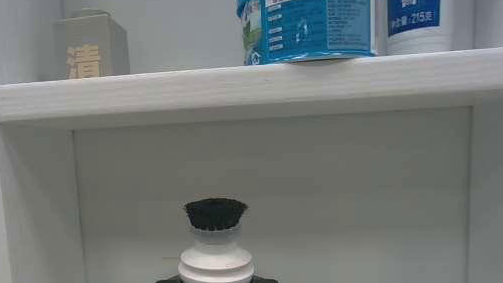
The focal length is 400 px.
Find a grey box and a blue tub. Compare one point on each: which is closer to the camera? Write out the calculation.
Grey box: pixel (92, 46), depth ≈ 21.1 cm
Blue tub: pixel (308, 7), depth ≈ 16.7 cm
Compare the depths: 16.7 < 21.1
Closer: blue tub
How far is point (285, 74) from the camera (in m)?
0.174
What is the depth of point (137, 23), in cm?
26.5
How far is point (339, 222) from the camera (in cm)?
27.3
